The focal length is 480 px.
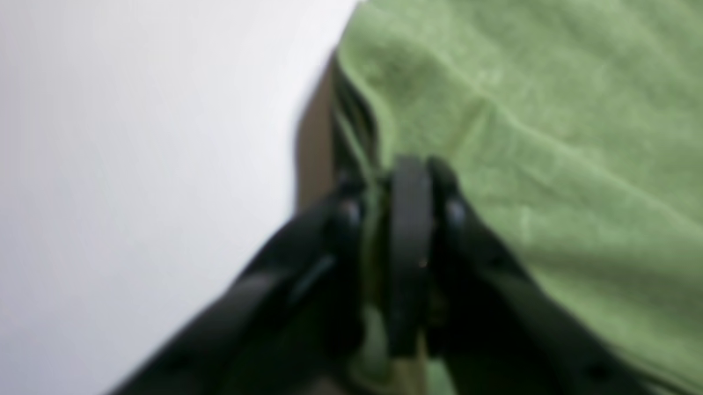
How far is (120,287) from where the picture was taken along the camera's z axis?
0.395 ft

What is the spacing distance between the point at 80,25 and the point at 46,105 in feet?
0.075

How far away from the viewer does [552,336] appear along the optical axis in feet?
0.216

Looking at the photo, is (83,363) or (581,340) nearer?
(581,340)

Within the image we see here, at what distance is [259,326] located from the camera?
0.070 metres

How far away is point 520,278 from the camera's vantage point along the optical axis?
0.080 meters

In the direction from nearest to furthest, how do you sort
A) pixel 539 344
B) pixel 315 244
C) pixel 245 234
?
1. pixel 539 344
2. pixel 315 244
3. pixel 245 234

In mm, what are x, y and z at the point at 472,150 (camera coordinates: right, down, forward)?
(36, -14, 142)

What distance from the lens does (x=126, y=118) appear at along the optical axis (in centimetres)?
12.9

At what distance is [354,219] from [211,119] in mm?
58

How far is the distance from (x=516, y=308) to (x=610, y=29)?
0.134m

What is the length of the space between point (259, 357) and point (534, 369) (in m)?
0.039

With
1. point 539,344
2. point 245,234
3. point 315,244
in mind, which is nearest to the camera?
point 539,344

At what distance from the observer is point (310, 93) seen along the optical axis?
0.467 ft

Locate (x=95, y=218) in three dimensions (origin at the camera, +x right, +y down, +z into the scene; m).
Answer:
(-0.063, 0.005, 0.123)

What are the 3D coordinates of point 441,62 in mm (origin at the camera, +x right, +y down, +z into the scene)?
(27, -40, 142)

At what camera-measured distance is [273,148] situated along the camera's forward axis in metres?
0.137

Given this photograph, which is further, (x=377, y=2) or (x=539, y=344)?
(x=377, y=2)

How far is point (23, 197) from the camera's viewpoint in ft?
0.397

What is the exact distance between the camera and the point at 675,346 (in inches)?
5.73

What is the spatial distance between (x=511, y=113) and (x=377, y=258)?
2.92 inches

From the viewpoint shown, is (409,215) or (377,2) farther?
(377,2)

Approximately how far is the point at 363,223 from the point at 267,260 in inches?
1.01
